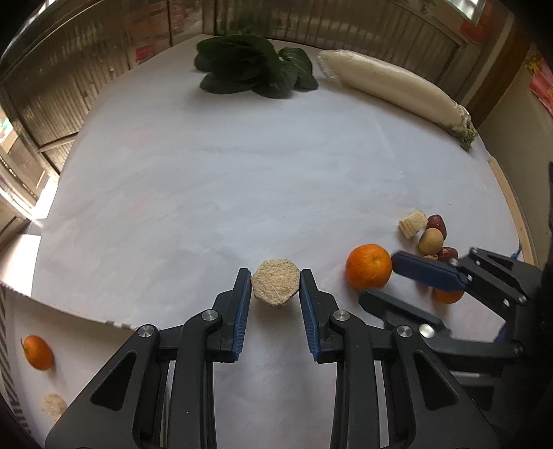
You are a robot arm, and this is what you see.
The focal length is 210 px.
> What's the as-the-crow-flies distance from the point at (280,177) to the point at (124,190) (cm)? Number only.
14.1
> between the point at (124,190) and the point at (242,373) which is further from camera
point at (124,190)
> What's the camera depth reading for the point at (404,146) (cm)? Number only.
22.3
> Guess how far the point at (166,141) is from the lens. Give it in cm. Number only.
18.2
